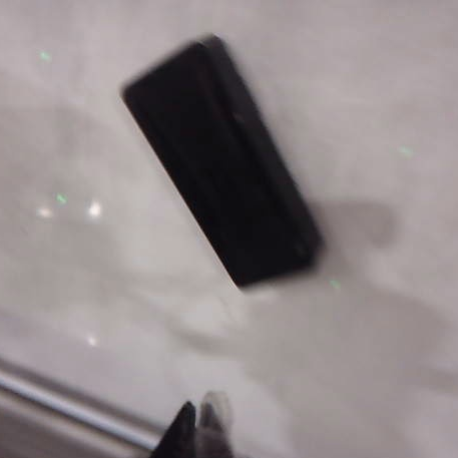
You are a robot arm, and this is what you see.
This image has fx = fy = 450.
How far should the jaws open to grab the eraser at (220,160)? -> Approx. 5.7 centimeters.
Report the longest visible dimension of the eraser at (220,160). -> Approx. 12.6 centimeters.
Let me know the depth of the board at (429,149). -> Approx. 20.6 centimeters.
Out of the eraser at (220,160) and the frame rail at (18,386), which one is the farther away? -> The frame rail.
